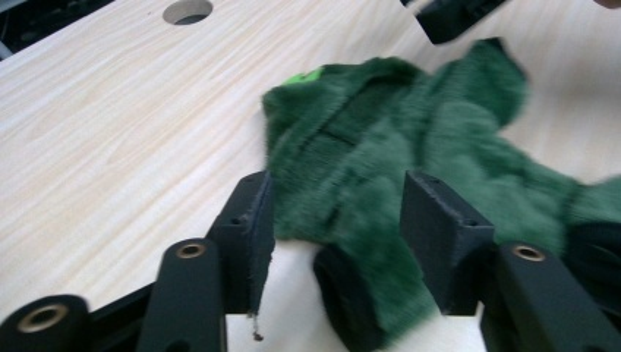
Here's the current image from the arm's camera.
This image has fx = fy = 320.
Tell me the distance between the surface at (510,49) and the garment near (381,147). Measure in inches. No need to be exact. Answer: 8
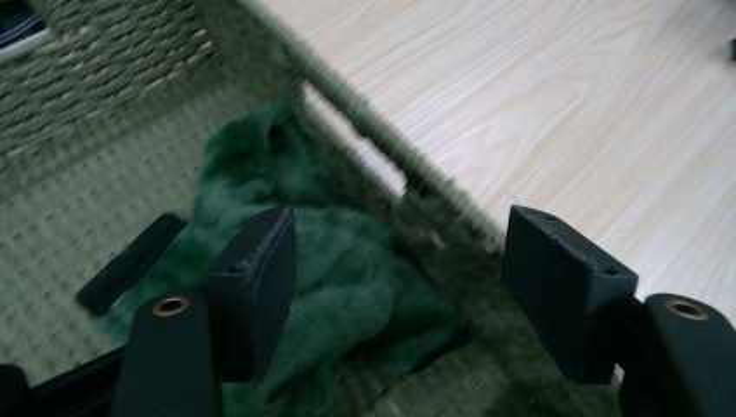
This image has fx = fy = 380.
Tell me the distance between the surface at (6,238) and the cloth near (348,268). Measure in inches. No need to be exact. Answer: 9
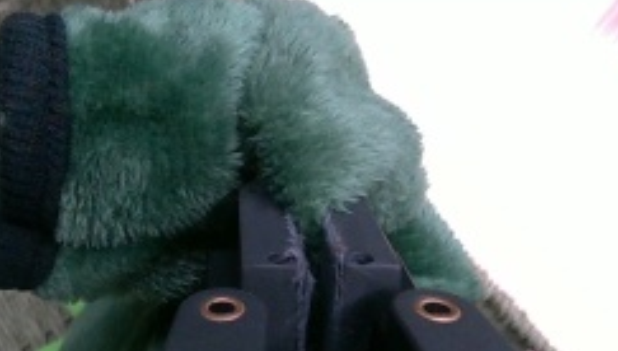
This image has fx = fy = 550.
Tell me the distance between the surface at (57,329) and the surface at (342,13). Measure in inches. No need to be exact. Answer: 11
